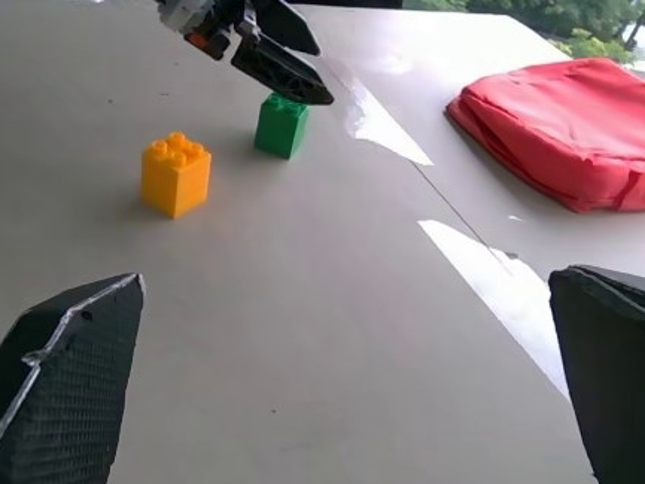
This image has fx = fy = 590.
Depth estimate for the surface at (513, 285), please. Answer: ~15.5 inches.
What depth does the camera see the surface at (319, 303) at? Answer: ~13.5 inches.
Checking: how far is the surface at (319, 303) from the surface at (243, 453)? Answer: ~4.1 inches.
Would the surface at (210, 145) be more than 8 inches from the camera in this shot? Return a boolean. Answer: True
how far away is the surface at (513, 285) from the surface at (455, 466) Answer: ~6.0 inches.
I'd like to know the distance between the surface at (210, 145) and the surface at (81, 451). Answer: ~15.1 inches.
The surface at (81, 451) is less than 6.1 inches from camera, true? Return a boolean. Answer: True
Quick one: depth of the surface at (12, 420)? Answer: ~2.3 inches.
